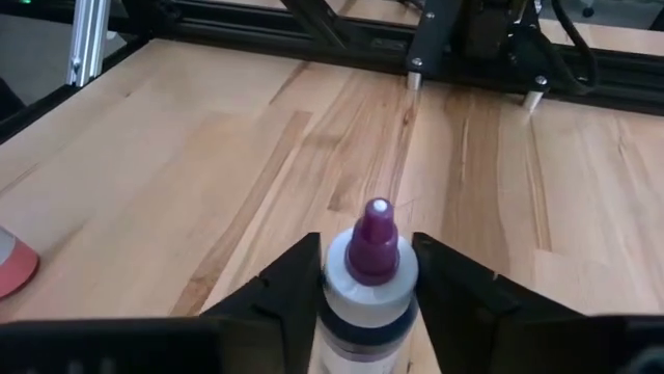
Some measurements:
Prompt: Verify: width of the pink cap at (371, 252) > 1.1 inches? True or false?
Response: false

Prompt: What depth does the camera see the pink cap at (371, 252) at? (Unit: inches)
Response: 3.3

